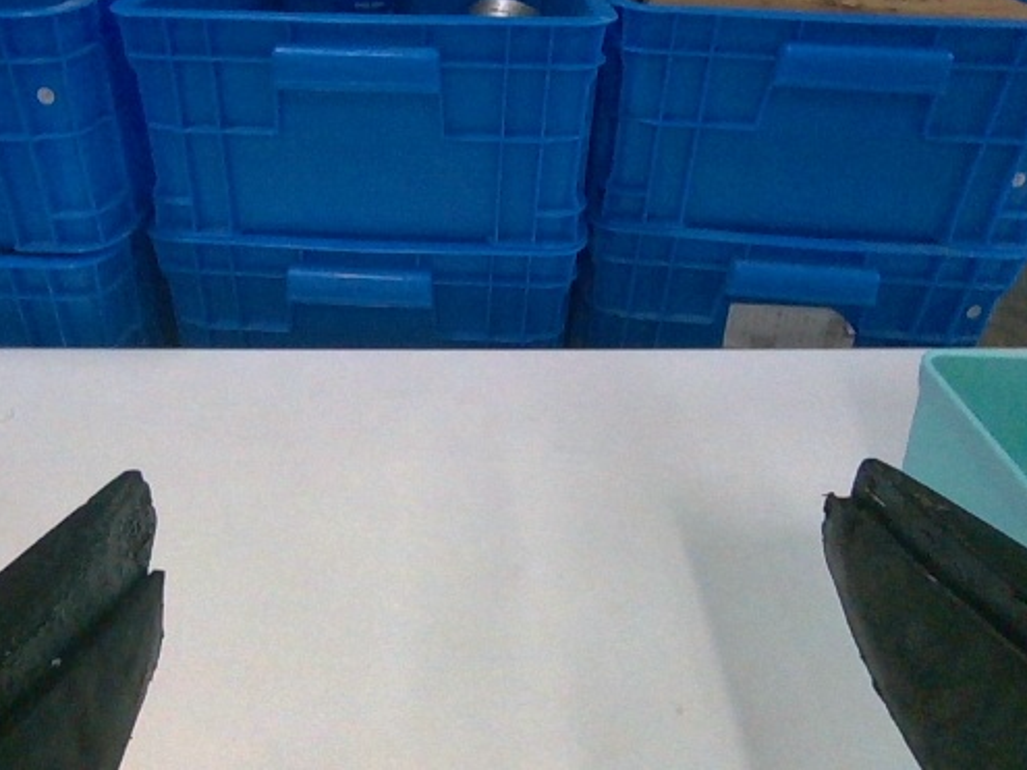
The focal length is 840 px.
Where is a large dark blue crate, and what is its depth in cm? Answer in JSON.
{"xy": [432, 121], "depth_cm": 54.4}
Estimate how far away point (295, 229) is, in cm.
59.5
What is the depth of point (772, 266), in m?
0.611
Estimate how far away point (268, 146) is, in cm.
56.2
